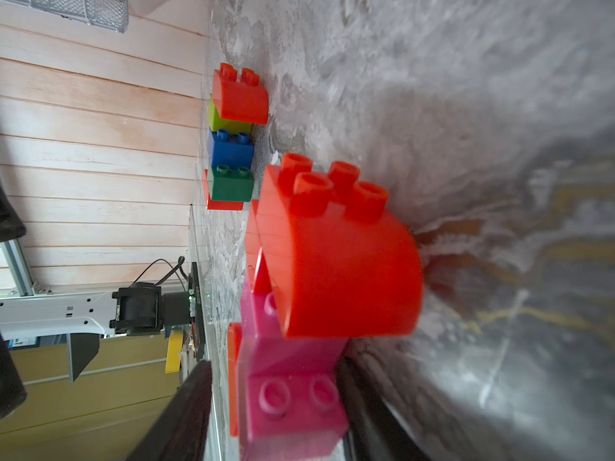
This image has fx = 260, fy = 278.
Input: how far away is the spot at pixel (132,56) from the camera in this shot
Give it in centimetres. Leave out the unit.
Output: 47.5
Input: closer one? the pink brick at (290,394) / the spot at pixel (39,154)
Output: pink brick at (290,394)
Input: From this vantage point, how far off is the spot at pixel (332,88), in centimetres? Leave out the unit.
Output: 10.9
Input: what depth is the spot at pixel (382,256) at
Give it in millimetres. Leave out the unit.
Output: 63
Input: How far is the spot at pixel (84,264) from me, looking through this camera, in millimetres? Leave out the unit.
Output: 667
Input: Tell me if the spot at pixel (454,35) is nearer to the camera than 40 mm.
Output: No.
